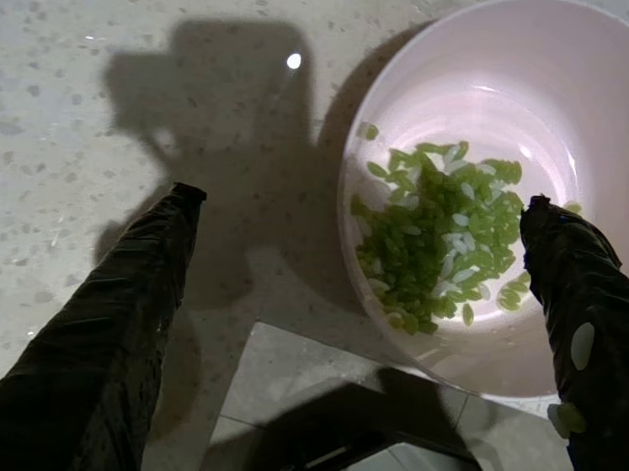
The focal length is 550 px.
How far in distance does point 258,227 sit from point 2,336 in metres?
0.099

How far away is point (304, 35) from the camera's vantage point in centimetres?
21.3

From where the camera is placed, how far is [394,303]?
0.206 m

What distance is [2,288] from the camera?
0.623 feet

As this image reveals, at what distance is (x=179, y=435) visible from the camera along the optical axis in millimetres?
204

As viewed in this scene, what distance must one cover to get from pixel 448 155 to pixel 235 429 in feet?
0.453

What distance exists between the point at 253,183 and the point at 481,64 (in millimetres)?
101

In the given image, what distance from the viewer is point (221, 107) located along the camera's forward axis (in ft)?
0.678

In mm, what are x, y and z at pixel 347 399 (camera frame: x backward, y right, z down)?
(-219, 13, 66)

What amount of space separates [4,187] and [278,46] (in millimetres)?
112

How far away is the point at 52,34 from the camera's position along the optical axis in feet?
0.633

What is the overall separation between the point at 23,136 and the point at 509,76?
0.612 ft

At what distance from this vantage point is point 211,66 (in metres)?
0.206

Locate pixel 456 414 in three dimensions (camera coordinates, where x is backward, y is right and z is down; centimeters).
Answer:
(-22.9, 6.0, 7.6)

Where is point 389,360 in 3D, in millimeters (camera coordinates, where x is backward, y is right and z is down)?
(-223, 30, 51)

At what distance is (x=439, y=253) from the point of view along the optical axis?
0.213 meters

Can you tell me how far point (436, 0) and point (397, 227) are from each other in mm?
94

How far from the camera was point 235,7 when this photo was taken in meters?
0.207
